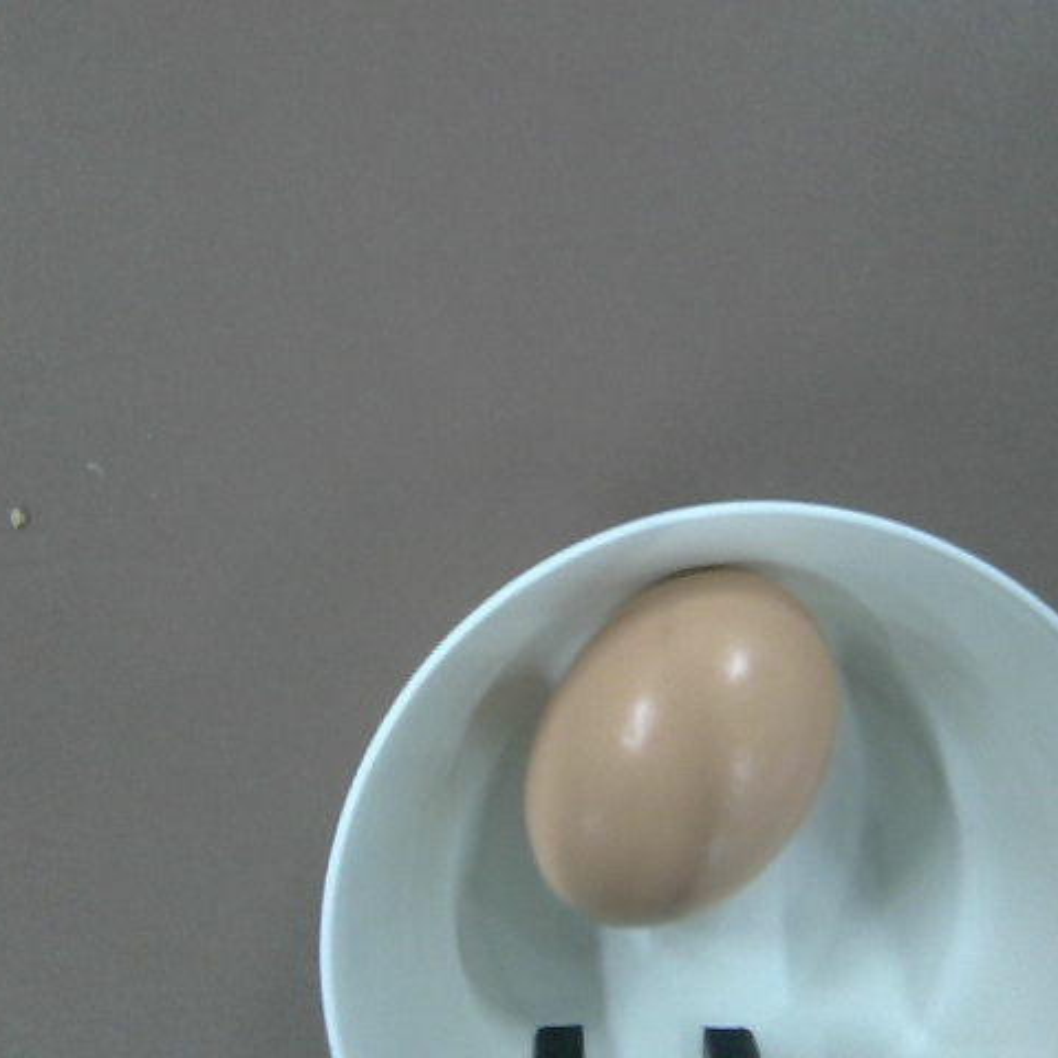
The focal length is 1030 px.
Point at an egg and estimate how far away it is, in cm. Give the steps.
Location: (682, 750)
Edge pixels: (573, 906), (790, 593)
Span in the image = √((790 - 573)² + (906 - 593)²) = 381 px
Physical span ≈ 5.8 cm
Depth = focal length · physical span / span in the image = 1030 · 5.8 / 381 = 15.7 cm
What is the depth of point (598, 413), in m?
0.19
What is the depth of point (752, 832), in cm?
15.1
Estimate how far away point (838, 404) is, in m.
0.19
